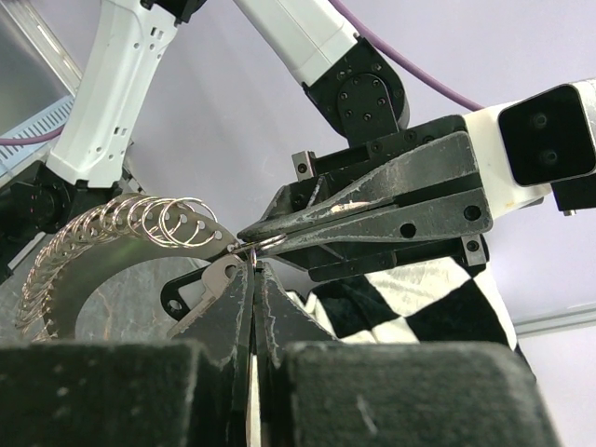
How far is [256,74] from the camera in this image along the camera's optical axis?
655mm

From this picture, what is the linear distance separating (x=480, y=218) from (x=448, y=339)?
23.12 inches

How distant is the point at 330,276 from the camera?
23.6cm

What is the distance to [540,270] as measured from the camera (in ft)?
2.70

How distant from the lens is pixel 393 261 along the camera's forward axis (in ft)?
0.75

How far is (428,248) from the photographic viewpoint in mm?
230

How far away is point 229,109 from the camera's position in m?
0.69

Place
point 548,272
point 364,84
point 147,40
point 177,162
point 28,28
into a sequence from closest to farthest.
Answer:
1. point 364,84
2. point 147,40
3. point 28,28
4. point 177,162
5. point 548,272

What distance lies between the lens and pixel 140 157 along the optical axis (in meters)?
0.75

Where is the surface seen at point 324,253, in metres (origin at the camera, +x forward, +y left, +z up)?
(0.223, -0.014, -0.017)

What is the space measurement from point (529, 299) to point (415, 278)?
0.923 feet

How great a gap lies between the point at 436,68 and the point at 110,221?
0.59 metres

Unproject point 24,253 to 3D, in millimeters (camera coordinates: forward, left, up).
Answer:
(468, 340, -38)

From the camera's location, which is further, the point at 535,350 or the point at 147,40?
the point at 535,350

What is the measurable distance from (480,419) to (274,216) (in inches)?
6.84

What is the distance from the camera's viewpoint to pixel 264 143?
0.72 m

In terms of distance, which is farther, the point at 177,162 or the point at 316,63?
the point at 177,162

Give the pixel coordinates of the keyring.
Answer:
[145,220]
